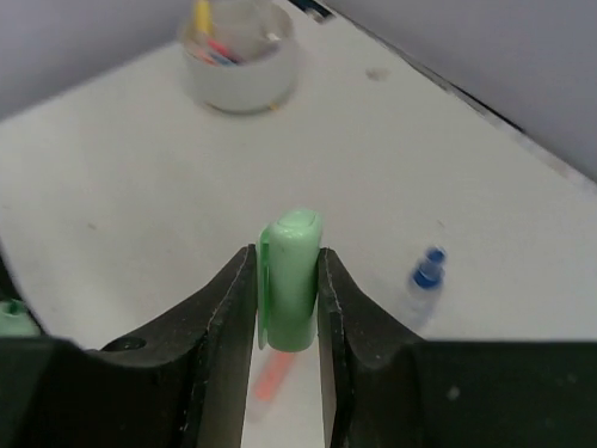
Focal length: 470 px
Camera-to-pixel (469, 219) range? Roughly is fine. 536 millimeters
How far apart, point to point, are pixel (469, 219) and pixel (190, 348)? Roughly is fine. 512 millimeters
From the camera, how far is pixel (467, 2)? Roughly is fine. 579 millimeters
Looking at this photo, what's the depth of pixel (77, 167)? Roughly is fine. 612 millimeters
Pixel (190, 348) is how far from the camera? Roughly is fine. 73 millimeters
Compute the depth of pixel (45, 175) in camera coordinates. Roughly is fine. 607 millimeters
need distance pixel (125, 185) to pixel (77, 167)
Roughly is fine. 80 millimeters
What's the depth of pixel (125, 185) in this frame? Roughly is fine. 590 millimeters
